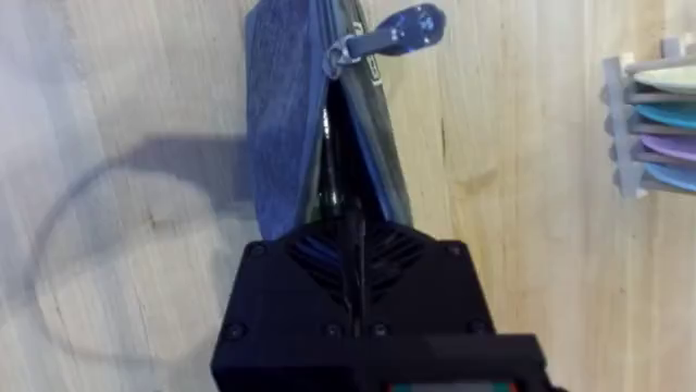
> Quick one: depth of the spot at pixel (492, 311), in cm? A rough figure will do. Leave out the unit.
34
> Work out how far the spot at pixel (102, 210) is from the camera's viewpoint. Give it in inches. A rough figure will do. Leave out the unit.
10
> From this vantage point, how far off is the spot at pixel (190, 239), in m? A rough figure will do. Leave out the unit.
0.26
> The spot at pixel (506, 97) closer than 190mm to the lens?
No
